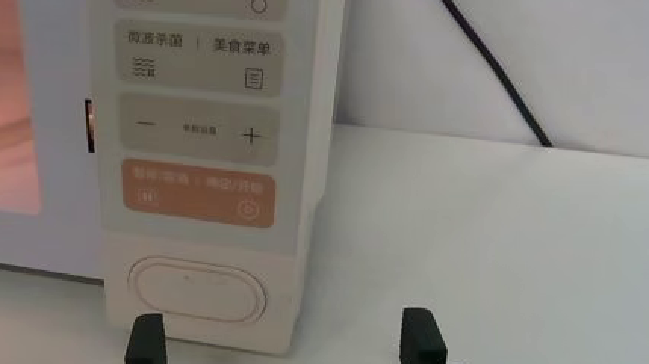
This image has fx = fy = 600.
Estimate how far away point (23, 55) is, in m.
0.212
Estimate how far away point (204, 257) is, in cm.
23.1
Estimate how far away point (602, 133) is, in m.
0.463
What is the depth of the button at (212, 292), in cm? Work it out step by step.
True size ≈ 5.7 cm
Endpoints: (128, 280), (266, 301)
Size in pixels = √((266 − 128)² + (301 − 280)²) = 140 px
Distance from the camera = focal length × true size / size in pixels = 600 × 5.7 / 140 = 24.4 cm
